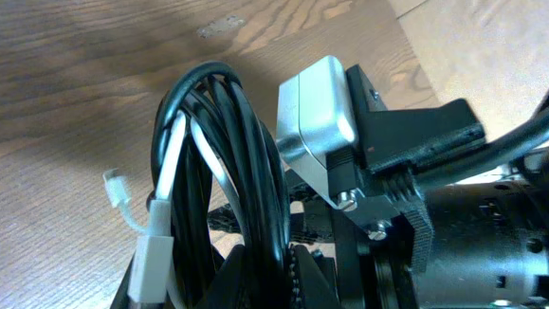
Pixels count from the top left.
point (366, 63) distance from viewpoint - 61 centimeters.
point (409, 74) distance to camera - 72 centimeters.
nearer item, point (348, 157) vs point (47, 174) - Point (348, 157).
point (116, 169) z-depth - 29 centimeters.
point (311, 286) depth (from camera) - 7 centimeters.
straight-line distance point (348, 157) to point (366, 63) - 58 centimeters.
